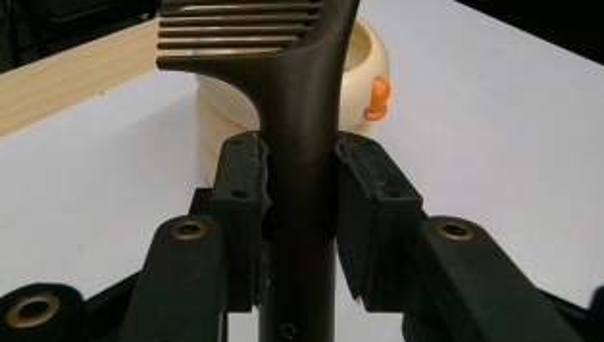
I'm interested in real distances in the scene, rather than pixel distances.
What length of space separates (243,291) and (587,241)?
0.283m

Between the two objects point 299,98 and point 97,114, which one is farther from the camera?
point 97,114

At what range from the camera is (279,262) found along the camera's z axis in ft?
0.316

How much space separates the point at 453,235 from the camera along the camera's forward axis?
0.073 metres

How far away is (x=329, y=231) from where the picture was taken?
0.330 ft

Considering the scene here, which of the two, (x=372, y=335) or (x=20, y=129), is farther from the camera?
(x=20, y=129)

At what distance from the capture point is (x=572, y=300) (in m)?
0.250

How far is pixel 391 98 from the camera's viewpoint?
35.3 cm

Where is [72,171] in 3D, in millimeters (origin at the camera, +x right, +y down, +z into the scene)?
(-144, 1, 250)

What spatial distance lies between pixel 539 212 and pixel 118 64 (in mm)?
354

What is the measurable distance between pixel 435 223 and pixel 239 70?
0.051 m

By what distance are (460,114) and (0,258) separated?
0.336 m

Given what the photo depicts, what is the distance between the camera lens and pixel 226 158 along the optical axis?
9.1 cm

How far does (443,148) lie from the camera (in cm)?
32.1

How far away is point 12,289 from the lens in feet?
0.648

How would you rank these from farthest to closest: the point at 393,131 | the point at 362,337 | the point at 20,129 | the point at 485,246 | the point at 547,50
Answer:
1. the point at 547,50
2. the point at 393,131
3. the point at 20,129
4. the point at 362,337
5. the point at 485,246

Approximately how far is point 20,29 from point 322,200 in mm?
1284

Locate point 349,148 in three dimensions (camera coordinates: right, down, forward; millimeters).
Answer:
(11, -5, 100)

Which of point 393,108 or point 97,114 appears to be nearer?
point 97,114

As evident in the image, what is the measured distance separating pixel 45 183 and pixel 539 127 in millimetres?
372

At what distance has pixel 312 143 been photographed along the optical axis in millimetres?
97

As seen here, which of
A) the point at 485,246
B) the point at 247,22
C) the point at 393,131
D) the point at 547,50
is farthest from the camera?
the point at 547,50

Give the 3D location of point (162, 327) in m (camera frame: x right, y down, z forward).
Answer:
(-0.017, 0.019, 0.050)
